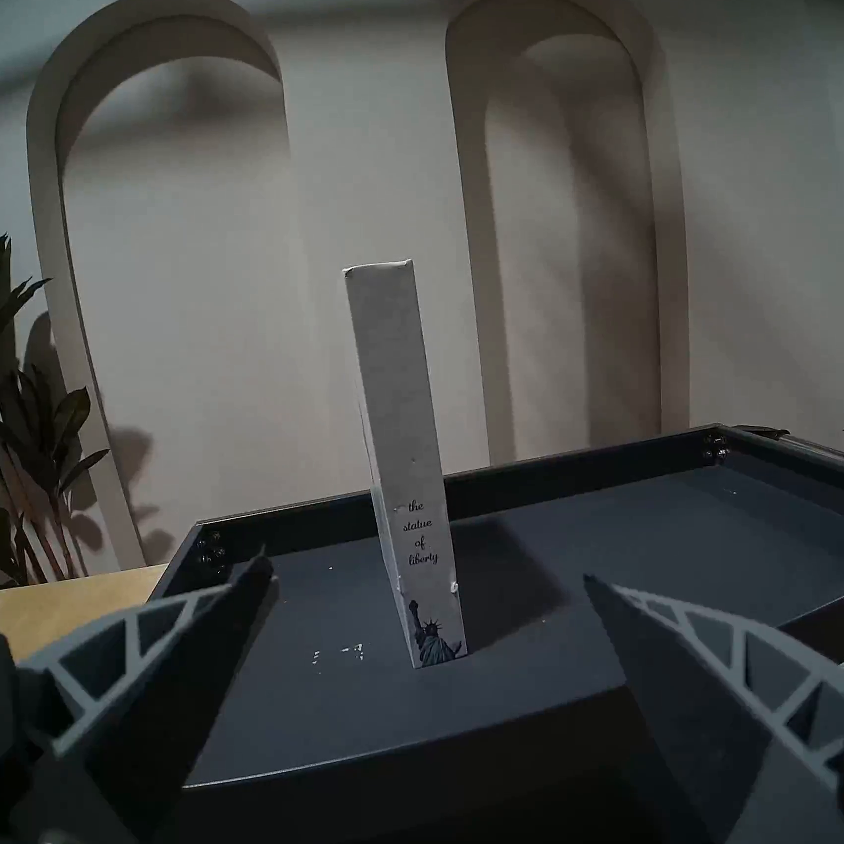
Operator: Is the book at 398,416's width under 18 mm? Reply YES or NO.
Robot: NO.
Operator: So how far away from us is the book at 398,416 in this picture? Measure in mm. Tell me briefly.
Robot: From the lens, the book at 398,416 is about 289 mm away.
